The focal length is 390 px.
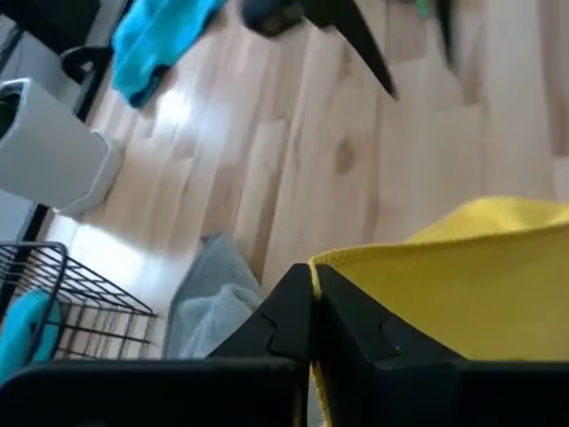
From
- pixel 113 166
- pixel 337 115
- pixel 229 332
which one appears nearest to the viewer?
pixel 229 332

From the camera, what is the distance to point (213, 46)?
0.547 metres

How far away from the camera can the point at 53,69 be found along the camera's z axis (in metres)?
3.107

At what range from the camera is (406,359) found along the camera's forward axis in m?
0.057

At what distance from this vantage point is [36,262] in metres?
0.540

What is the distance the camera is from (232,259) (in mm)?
340

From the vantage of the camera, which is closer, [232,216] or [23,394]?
[23,394]

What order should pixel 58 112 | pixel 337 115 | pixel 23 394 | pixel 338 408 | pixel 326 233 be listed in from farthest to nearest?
1. pixel 58 112
2. pixel 337 115
3. pixel 326 233
4. pixel 338 408
5. pixel 23 394

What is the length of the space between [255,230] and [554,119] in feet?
0.857

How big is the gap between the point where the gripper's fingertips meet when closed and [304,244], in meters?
0.234

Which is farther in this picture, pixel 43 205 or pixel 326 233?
pixel 43 205

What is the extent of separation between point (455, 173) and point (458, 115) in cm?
5.5

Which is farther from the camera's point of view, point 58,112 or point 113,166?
point 113,166

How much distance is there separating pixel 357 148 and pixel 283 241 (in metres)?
0.110

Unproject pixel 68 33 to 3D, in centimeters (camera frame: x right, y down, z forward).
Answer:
(-172.4, -143.1, 302.8)

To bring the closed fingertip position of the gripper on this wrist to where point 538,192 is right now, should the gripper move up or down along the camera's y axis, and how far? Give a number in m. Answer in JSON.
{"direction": "up", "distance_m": 0.035}

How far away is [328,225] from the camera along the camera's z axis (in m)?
0.339

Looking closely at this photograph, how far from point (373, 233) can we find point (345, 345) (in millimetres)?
253

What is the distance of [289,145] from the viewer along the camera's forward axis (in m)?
0.400

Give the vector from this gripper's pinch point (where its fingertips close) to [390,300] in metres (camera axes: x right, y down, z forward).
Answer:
(0.029, 0.012, 0.030)

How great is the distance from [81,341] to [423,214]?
0.394m

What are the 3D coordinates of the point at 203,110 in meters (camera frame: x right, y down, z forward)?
(-0.105, -0.133, 0.498)

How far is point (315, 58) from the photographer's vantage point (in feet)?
1.425

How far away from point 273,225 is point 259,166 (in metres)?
0.076

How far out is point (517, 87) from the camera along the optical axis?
12.07 inches

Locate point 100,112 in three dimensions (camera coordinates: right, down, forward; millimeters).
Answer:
(-307, -169, 635)

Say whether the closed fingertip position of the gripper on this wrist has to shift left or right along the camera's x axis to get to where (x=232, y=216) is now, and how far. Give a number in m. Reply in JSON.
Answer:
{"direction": "left", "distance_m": 0.063}
